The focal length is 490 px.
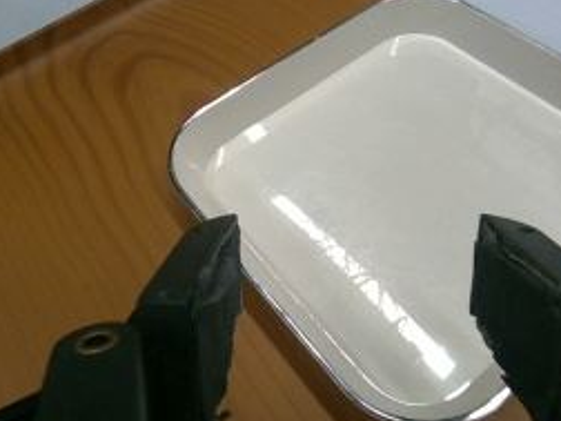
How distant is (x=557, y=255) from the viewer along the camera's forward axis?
77 millimetres

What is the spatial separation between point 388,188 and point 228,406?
0.323 ft

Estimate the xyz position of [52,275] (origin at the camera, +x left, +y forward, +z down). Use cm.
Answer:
(8.9, 19.6, 2.6)

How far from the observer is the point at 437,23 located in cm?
22.2

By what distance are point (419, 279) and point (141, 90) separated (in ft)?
0.539

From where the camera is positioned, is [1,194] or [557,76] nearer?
[557,76]

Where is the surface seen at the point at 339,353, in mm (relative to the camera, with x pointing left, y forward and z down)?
(-20, 157, 47)

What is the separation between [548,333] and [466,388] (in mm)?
83

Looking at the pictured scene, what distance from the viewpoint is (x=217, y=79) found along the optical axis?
0.240 m

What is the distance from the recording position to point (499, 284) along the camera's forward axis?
0.084 metres

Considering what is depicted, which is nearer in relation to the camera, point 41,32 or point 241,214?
point 241,214

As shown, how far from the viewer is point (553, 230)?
16.5 centimetres

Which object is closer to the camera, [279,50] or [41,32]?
[279,50]

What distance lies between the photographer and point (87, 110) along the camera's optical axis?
9.62 inches

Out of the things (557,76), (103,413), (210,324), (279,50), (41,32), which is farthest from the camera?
(41,32)

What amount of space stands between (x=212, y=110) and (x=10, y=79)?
13.5 centimetres

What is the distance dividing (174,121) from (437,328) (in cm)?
14.8

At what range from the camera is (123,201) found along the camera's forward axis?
0.209 meters

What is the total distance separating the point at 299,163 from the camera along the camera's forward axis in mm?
202

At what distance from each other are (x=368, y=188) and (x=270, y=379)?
0.081 m

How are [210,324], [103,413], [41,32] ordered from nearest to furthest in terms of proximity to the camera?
1. [103,413]
2. [210,324]
3. [41,32]

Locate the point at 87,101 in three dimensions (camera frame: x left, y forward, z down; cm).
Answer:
(9.4, 24.8, -5.4)

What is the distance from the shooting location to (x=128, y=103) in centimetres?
24.2
